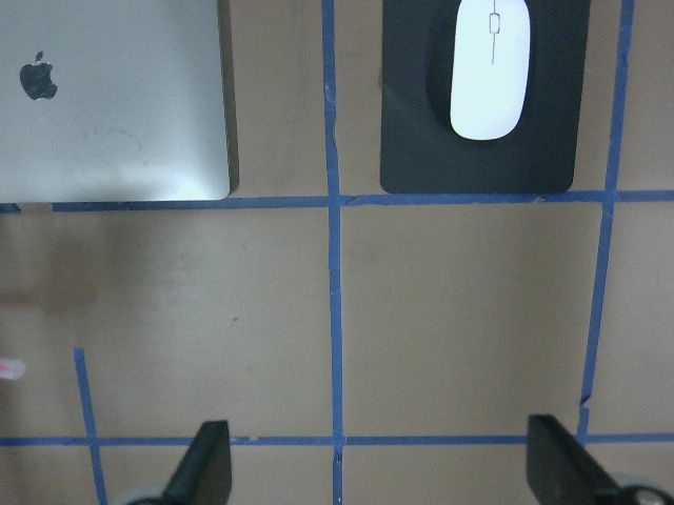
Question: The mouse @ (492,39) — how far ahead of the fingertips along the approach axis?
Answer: 23.2 centimeters

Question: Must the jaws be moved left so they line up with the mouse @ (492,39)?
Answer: No

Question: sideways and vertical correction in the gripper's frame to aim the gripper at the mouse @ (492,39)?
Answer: Right by 10.5 centimeters, up by 20.2 centimeters

